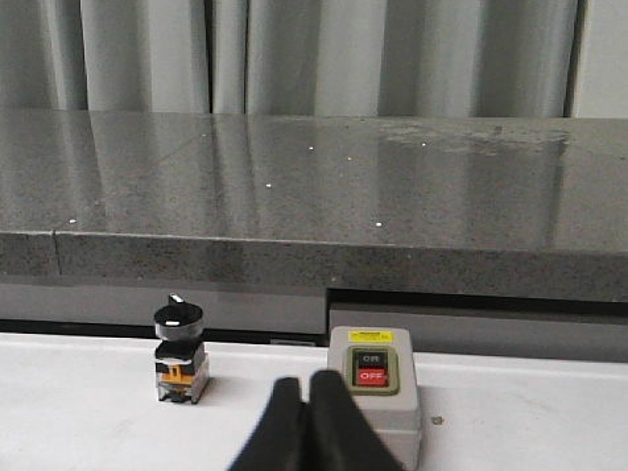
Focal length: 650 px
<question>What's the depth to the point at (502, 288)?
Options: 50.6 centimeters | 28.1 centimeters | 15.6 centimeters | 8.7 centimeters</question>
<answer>50.6 centimeters</answer>
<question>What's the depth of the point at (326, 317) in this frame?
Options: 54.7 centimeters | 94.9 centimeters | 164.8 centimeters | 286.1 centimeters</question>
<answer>54.7 centimeters</answer>
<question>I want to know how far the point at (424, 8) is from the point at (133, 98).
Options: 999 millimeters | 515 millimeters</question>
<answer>515 millimeters</answer>
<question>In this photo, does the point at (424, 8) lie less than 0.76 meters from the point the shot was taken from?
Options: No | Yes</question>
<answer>No</answer>
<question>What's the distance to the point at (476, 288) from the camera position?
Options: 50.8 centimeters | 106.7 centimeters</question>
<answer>50.8 centimeters</answer>
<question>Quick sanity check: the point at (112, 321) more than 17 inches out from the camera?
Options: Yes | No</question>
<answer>Yes</answer>
